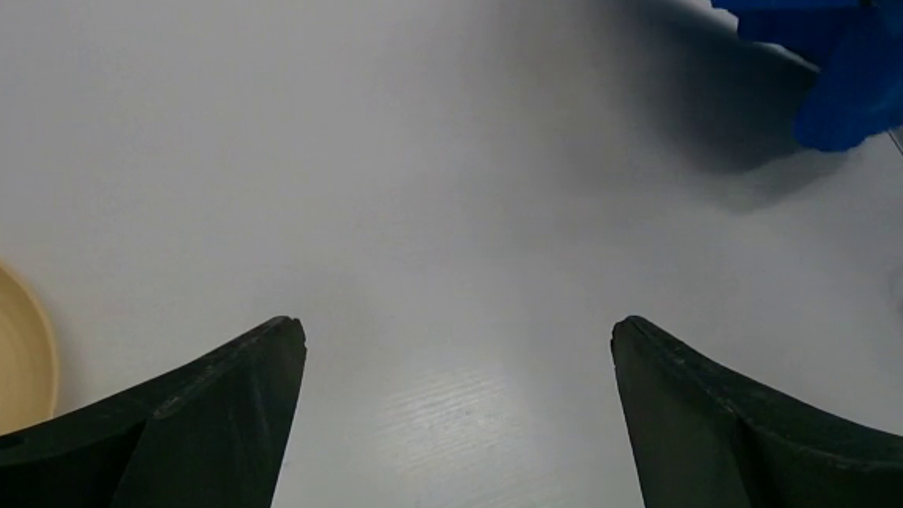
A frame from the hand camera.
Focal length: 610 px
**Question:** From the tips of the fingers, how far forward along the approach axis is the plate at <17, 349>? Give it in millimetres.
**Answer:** approx. 85mm

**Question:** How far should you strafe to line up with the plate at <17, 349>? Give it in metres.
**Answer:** left: 0.244m

